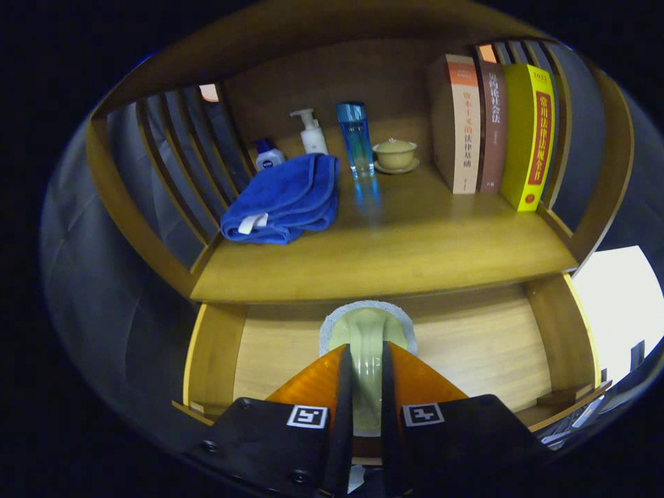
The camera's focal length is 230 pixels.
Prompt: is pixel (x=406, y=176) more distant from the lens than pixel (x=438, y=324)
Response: yes

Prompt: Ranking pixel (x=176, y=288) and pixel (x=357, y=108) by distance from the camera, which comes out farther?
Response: pixel (x=357, y=108)

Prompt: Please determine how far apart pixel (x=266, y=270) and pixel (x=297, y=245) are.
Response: around 57mm

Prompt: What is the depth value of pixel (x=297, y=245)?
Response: around 313mm

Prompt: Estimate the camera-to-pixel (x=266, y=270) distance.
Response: around 291mm

